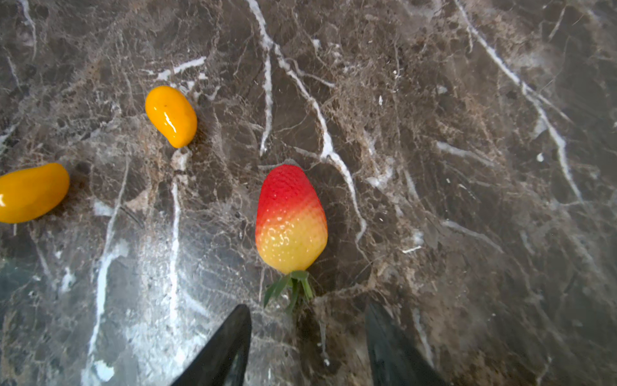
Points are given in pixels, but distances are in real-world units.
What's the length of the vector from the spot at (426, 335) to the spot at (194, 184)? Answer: 170 mm.
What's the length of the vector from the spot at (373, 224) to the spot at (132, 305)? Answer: 153 mm.
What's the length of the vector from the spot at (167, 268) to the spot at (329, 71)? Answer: 173 mm.
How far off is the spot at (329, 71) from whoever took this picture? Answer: 172 mm.
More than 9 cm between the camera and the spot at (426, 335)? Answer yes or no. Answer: Yes.
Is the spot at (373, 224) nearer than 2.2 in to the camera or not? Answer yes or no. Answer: No.
